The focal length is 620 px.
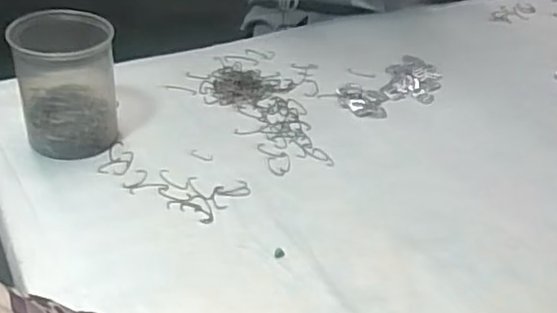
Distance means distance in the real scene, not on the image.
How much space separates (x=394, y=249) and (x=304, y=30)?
523 mm

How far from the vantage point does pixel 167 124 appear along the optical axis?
789 mm

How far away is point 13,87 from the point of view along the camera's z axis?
2.686 ft

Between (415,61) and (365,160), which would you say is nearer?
(365,160)

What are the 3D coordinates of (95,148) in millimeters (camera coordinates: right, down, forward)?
(-209, -9, 722)

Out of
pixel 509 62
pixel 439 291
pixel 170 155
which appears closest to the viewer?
pixel 439 291

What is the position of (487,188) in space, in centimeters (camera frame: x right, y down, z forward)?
(25.1, 3.8, 72.3)

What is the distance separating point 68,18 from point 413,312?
0.485 meters

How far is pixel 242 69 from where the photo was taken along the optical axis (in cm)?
89.6

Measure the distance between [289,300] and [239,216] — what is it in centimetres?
12.1

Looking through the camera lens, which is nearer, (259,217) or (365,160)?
(259,217)

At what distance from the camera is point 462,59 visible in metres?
0.986

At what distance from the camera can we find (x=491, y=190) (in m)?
0.720

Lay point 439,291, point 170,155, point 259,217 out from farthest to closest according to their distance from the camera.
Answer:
point 170,155 → point 259,217 → point 439,291

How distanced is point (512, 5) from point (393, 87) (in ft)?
1.530

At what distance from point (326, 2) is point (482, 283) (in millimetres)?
755

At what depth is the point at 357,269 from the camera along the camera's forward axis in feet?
1.955

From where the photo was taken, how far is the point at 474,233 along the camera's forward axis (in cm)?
66.0

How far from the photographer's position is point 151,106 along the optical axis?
821 mm

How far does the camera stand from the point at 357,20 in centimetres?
109.2

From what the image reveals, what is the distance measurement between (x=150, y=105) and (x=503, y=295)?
498 millimetres

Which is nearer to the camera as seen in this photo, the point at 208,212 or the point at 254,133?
the point at 208,212

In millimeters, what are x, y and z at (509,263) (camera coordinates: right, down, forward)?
(239, 111, 624)
